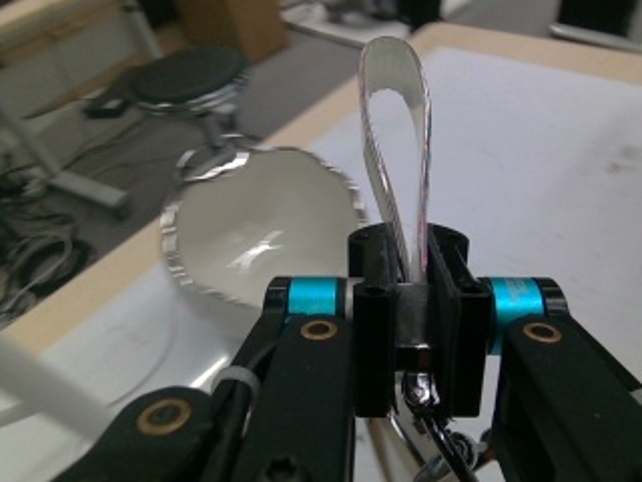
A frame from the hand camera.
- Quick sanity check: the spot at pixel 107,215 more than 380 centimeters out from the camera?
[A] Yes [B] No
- [B] No
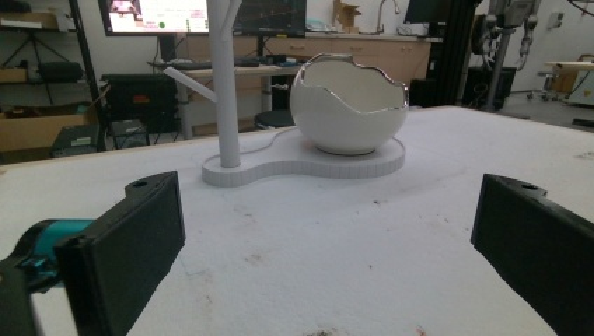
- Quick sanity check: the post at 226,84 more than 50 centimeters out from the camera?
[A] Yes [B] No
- [B] No
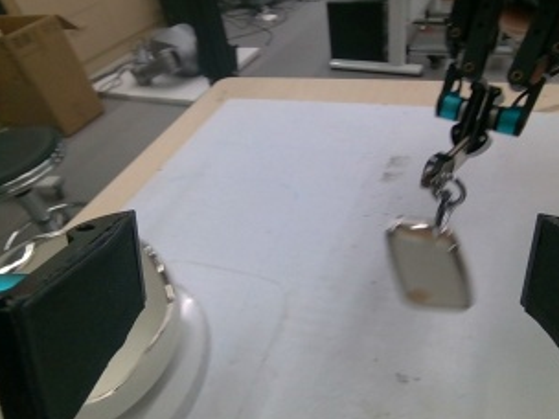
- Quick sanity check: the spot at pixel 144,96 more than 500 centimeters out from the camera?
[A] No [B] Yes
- [A] No
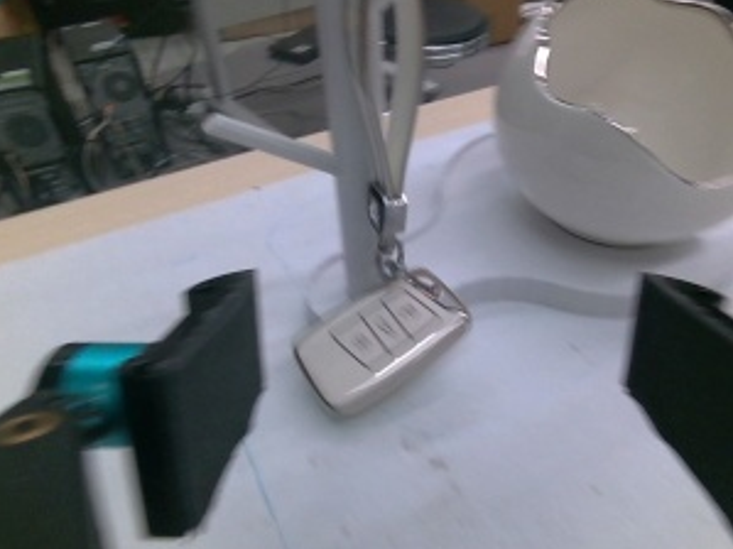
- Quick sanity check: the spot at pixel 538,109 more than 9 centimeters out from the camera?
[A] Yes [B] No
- [A] Yes
